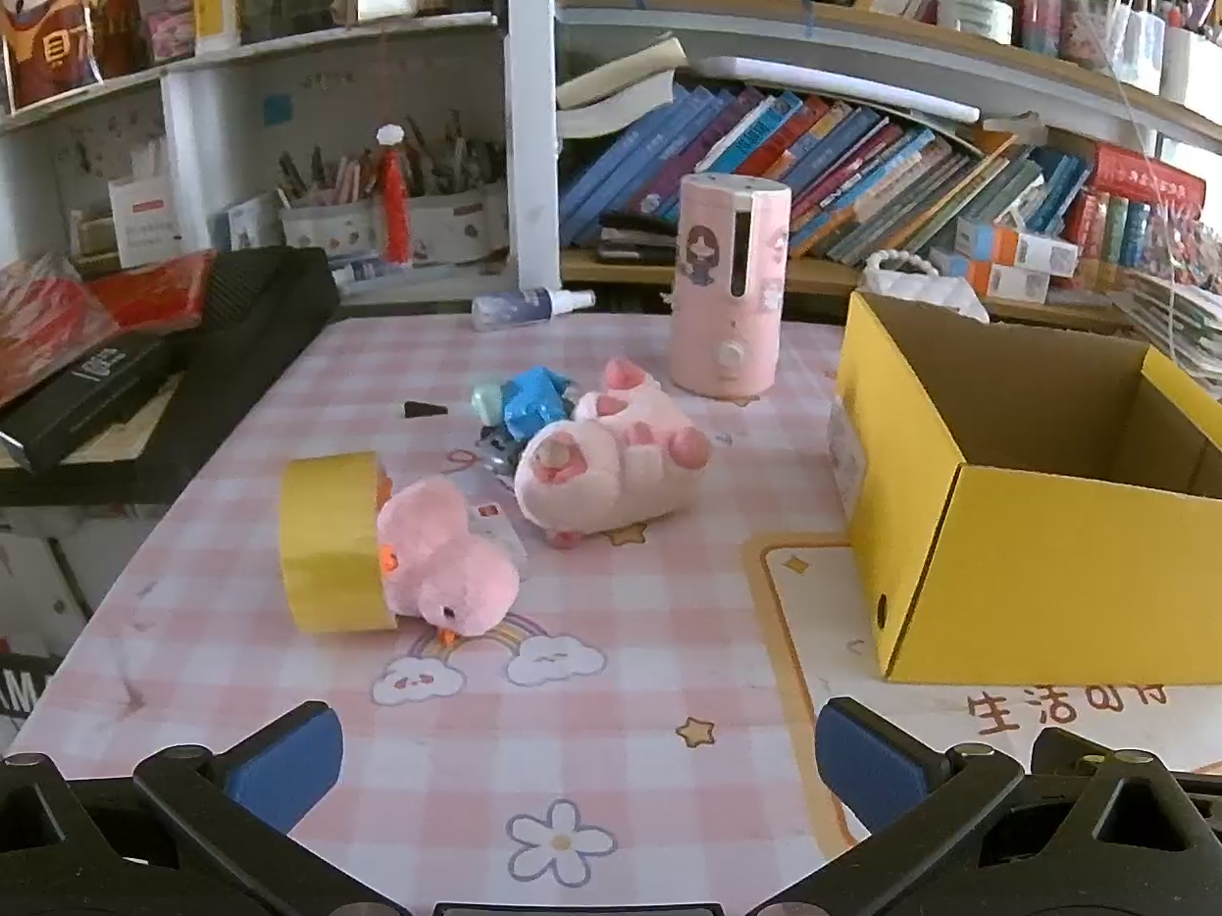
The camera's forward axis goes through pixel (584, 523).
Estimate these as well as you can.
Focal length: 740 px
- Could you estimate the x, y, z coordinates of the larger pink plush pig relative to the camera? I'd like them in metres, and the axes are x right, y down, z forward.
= (0.013, -0.034, 0.378)
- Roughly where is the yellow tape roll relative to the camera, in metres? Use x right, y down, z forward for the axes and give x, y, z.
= (-0.108, 0.006, 0.300)
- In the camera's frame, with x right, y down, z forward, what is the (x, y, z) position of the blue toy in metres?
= (-0.029, -0.071, 0.403)
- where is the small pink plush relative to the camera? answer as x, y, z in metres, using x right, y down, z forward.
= (-0.062, 0.015, 0.327)
